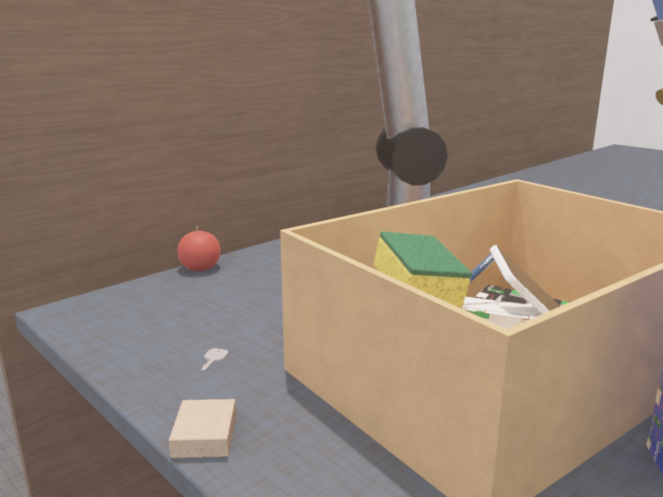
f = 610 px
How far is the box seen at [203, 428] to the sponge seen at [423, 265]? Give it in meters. 0.256
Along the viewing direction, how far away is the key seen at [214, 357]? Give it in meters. 0.726
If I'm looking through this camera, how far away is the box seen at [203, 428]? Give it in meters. 0.567
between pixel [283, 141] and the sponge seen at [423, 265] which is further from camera pixel [283, 141]
